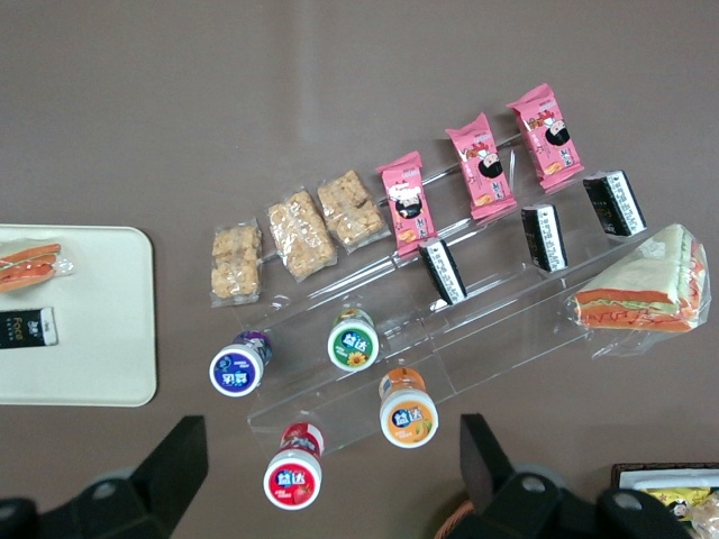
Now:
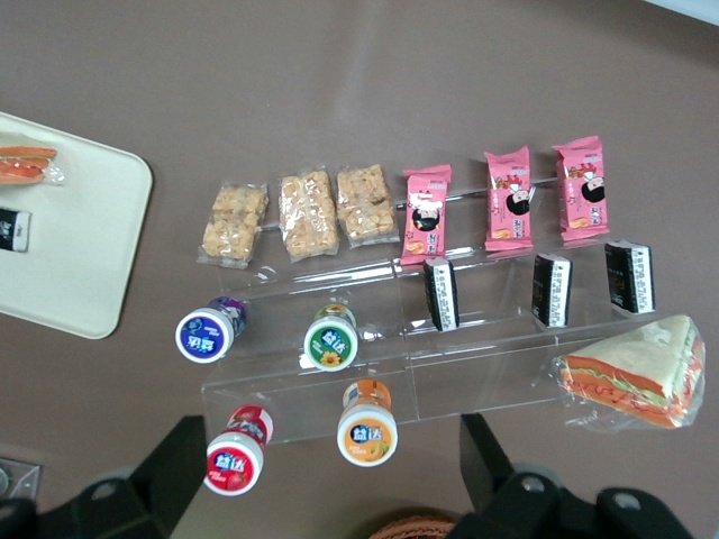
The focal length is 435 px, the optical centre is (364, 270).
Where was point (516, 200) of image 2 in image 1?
[487, 164]
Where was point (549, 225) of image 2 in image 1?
[528, 179]
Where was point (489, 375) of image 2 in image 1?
[514, 336]
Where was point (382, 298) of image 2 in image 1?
[392, 292]
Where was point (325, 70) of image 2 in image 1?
[278, 99]
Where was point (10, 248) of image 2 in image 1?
[43, 344]
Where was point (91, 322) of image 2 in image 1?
[133, 391]
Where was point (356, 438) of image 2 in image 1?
[399, 423]
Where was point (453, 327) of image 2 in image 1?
[462, 298]
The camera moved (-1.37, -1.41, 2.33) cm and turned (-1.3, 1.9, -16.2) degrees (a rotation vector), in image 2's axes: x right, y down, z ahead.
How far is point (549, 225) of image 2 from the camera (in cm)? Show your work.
Same point in image 1: (528, 179)
Lens distortion: small
Corrected for the turn = (528, 179) rotated by (1.3, -1.9, 16.2) degrees = (532, 217)
Shift in x = 532 - 549 = -17 px
Pixels from centre = 532 - 364 = 168 px
Depth = (focal length · move right - pixels from centre · move ahead) / shift = (435 · (-1.37) - 168 · 2.33) / (-17) = (-595.95 - 391.44) / (-17) = -987.39 / (-17) = 58.1 cm
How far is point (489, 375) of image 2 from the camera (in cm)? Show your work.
Same point in image 1: (514, 336)
Lens distortion: small
Corrected for the turn = (514, 336) rotated by (1.3, -1.9, 16.2) degrees = (475, 362)
Shift in x = 475 - 489 = -14 px
Pixels from centre = 475 - 364 = 111 px
Depth = (focal length · move right - pixels from centre · move ahead) / shift = (435 · (-1.37) - 111 · 2.33) / (-14) = (-595.95 - 258.63) / (-14) = -854.58 / (-14) = 61.0 cm
